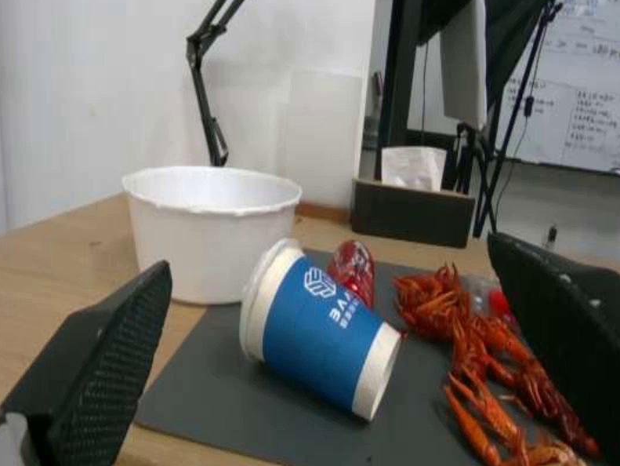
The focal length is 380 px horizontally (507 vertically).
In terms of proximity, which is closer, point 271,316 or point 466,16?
point 271,316

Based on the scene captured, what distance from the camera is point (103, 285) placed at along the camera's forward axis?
452mm

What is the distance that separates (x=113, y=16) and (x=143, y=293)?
0.961m

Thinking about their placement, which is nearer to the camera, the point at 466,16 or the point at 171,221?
the point at 171,221

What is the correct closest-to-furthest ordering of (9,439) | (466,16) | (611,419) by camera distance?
(9,439), (611,419), (466,16)

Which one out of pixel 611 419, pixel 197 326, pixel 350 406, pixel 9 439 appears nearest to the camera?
pixel 9 439

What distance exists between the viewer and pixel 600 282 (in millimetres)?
90

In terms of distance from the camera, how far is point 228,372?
0.336 metres

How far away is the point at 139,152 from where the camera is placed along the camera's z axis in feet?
3.017

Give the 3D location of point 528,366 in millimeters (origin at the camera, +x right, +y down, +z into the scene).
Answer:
(204, 94, 363)

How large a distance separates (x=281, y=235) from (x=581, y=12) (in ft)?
9.052

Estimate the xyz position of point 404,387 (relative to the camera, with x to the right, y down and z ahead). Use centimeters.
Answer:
(8.5, 10.5, 34.9)

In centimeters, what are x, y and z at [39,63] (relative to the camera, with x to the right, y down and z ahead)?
(-67.1, -31.5, 91.1)

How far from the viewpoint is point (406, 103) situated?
3.085 feet

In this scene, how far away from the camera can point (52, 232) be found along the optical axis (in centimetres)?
57.6

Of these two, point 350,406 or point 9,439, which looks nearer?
point 9,439

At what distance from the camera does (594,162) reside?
2.524 metres

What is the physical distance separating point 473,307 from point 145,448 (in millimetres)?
390

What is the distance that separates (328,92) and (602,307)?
0.746 meters

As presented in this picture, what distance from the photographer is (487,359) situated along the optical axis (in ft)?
1.211

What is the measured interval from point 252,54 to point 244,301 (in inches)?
25.06

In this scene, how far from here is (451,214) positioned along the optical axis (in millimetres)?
754

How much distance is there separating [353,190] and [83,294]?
0.521 m
